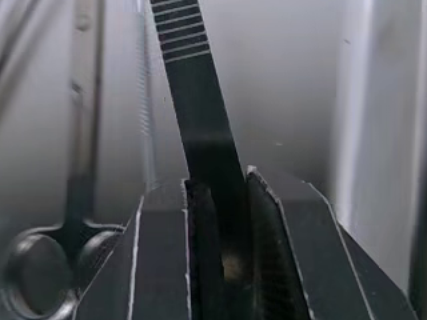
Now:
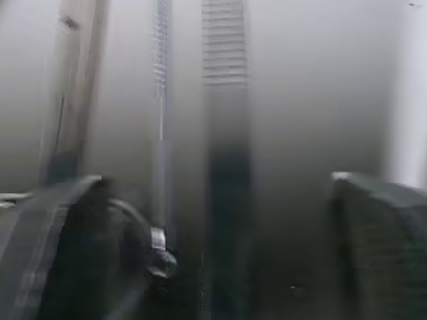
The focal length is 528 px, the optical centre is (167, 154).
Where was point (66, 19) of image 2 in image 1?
[72, 83]
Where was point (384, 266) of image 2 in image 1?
on the gripper
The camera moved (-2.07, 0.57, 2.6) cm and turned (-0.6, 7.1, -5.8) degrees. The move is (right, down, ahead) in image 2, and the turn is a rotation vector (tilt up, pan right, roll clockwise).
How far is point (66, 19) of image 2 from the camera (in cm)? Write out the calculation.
Match in image 1: (72, 83)
Lens distortion: small
Corrected for the turn = (72, 83) rotated by (0.6, -7.1, 5.8) degrees = (11, 62)
Disparity in x = 11 − 66 = -55 px
Pixels from centre = 11 − 167 = -156 px
Depth = (focal length × move right − pixels from centre × move ahead) / disparity = (528 × (-2.07) − (-156) × 2.6) / (-55) = (-1092.96 − (-405.6)) / (-55) = -687.36 / (-55) = 12.5 cm
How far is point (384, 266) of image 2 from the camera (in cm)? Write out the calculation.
Match in image 1: it moves with the camera, so can't triangulate
Depth ≈ 7.8 cm
